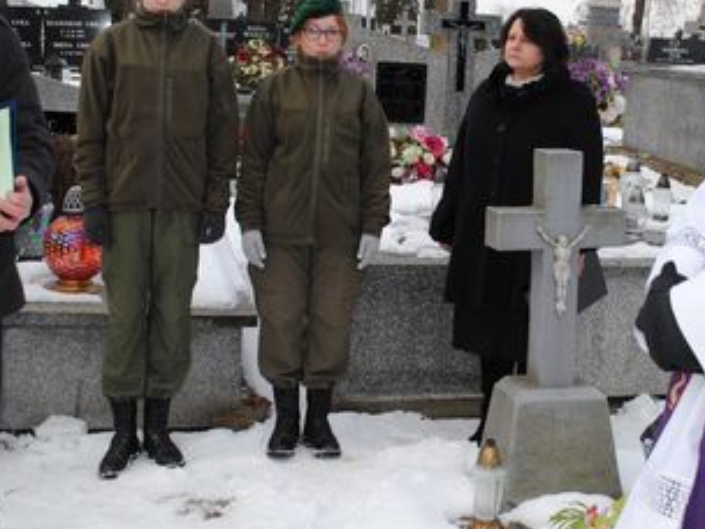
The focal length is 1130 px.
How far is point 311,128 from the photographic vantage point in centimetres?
479

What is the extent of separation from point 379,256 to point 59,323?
5.17ft

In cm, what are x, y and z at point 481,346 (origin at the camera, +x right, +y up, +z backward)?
(58, -37, -510)

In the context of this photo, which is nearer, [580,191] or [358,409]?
[580,191]

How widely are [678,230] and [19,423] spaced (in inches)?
150

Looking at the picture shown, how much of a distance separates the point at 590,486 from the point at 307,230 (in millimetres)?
1575

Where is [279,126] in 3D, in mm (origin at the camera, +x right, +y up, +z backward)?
(-313, 593, -4828)

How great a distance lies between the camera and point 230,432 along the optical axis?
206 inches

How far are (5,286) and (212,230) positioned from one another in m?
1.63

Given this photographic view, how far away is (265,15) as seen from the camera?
25017 mm

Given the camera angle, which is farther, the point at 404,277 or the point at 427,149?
the point at 427,149

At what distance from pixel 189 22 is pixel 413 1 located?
49.9 meters

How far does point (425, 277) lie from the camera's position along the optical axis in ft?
18.6

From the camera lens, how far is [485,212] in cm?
478

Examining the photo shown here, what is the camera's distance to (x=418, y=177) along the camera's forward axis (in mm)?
7435

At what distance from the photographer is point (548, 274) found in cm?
451

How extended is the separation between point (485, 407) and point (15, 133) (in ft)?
9.33

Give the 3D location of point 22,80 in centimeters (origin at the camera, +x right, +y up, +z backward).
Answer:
(-93, 52, -320)

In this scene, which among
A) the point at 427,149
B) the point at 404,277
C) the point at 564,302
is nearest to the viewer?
the point at 564,302

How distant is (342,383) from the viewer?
226 inches

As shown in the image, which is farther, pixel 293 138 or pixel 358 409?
pixel 358 409

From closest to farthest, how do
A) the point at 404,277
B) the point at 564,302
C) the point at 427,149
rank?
1. the point at 564,302
2. the point at 404,277
3. the point at 427,149

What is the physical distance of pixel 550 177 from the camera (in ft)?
14.4
